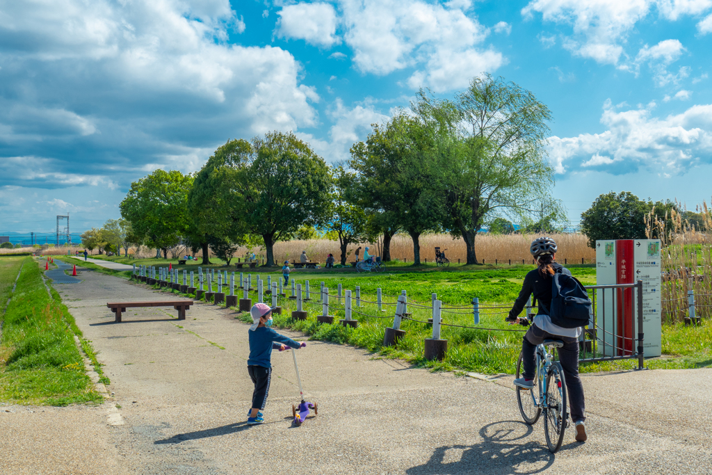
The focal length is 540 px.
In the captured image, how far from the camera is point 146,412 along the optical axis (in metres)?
5.90

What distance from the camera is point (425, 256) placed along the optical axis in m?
44.8

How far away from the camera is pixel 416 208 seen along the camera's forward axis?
36188 millimetres

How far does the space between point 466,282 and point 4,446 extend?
19623 mm

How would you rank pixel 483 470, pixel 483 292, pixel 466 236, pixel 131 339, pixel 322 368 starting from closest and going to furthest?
1. pixel 483 470
2. pixel 322 368
3. pixel 131 339
4. pixel 483 292
5. pixel 466 236

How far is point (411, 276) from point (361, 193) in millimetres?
15354

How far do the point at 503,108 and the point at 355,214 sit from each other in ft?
50.3

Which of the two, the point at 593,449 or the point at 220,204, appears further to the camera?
the point at 220,204

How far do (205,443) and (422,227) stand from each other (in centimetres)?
3364

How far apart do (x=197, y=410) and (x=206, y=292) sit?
14311 millimetres

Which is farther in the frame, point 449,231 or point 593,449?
point 449,231

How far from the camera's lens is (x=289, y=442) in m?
4.80

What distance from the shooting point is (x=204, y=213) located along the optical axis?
45.5m

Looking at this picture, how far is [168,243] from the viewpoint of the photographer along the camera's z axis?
182 ft

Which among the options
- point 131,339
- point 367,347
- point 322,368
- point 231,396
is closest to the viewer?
point 231,396

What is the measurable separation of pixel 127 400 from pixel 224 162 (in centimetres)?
3936

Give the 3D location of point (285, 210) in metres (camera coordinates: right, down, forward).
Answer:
(-5.35, -2.06, 40.88)

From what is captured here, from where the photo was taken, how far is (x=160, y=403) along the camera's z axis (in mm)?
6297

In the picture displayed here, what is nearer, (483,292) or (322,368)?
(322,368)

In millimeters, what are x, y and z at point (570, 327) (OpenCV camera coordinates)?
(1735, 726, 4359)

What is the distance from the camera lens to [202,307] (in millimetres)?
17703

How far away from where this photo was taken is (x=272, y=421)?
5.45m

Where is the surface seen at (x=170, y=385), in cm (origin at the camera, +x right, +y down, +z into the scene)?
(-247, 197, 718)
